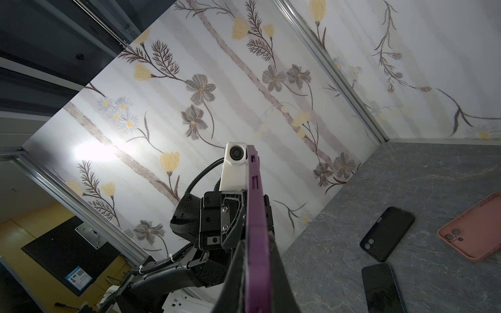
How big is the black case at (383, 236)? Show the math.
Actual size ≈ 15.1 cm
Edges: (370, 255), (403, 209)
Apparent size = √((403 - 370)² + (255 - 209)²) = 57 px
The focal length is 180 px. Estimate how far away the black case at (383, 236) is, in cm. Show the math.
Distance from the camera = focal length · actual size / apparent size = 180 · 15.1 / 57 = 47.7 cm
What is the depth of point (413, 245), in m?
0.425
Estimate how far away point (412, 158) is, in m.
0.602
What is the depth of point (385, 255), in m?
0.444
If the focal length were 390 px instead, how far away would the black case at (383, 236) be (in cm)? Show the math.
Distance from the camera = focal length · actual size / apparent size = 390 · 15.1 / 57 = 103.3 cm
